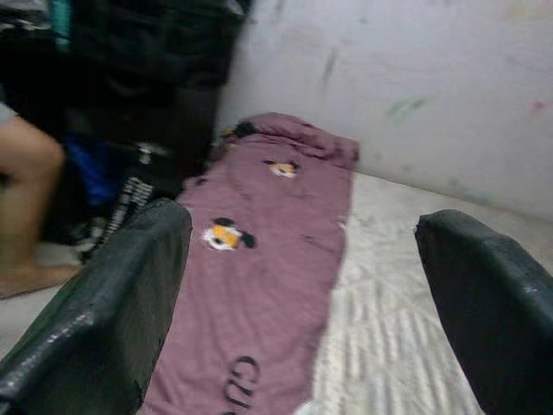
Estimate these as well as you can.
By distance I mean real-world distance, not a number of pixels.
Point <384, 283> and point <295, 275> sit about 22 centimeters from each other.
Measured from the camera, the closer of point <295, 275> and point <486, 257> is point <486, 257>.
Looking through the camera, point <212, 70> is about 100 centimeters away.
Depth-wise, of point <255, 15> and point <247, 351>, the nearer is point <247, 351>.
The straight-line distance between point <255, 15> and point <212, 70> is 37 centimeters.
The camera sees point <384, 283> at a depth of 78 centimeters.
